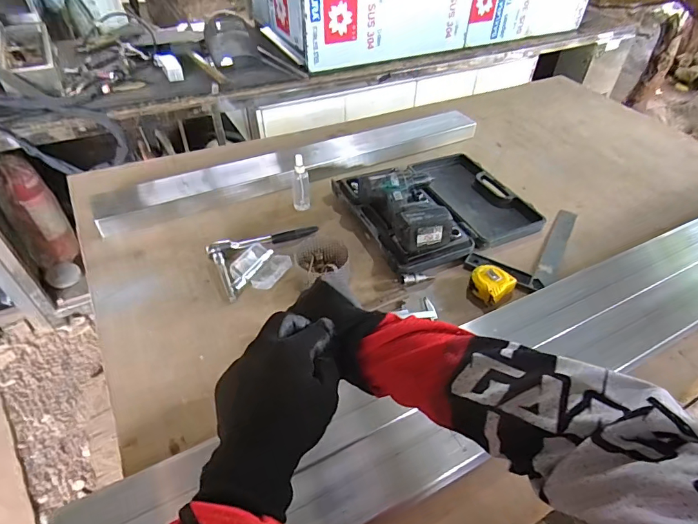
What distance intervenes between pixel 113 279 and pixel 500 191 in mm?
933

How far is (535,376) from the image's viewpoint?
0.310m

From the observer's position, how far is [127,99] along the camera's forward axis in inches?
57.62

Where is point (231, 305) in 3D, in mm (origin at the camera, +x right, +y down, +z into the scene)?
(-228, 87, 859)

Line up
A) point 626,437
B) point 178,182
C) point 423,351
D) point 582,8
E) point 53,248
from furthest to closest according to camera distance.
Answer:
point 582,8 → point 53,248 → point 178,182 → point 423,351 → point 626,437

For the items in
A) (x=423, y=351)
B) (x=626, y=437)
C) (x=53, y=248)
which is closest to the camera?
(x=626, y=437)

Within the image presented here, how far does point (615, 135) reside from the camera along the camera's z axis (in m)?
1.472

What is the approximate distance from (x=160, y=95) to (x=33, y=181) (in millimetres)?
612

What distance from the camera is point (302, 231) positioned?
0.986 m

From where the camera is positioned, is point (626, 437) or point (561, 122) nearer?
point (626, 437)

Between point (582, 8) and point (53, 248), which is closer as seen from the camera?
point (53, 248)

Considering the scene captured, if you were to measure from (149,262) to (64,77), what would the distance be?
94.1 centimetres

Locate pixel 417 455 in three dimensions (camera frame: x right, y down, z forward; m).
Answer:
(0.134, 0.375, 0.813)

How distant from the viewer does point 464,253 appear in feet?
3.161

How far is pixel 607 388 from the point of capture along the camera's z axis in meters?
0.296

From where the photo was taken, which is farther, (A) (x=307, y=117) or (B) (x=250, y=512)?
(A) (x=307, y=117)

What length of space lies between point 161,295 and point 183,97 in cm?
90.1

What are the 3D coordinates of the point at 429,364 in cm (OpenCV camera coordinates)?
(6.7, 8.5, 35.0)

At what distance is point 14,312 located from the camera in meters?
1.768

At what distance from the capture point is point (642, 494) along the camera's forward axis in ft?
0.780

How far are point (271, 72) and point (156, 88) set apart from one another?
402mm

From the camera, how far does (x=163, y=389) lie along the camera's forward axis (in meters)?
0.724

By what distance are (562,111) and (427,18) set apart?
0.683m
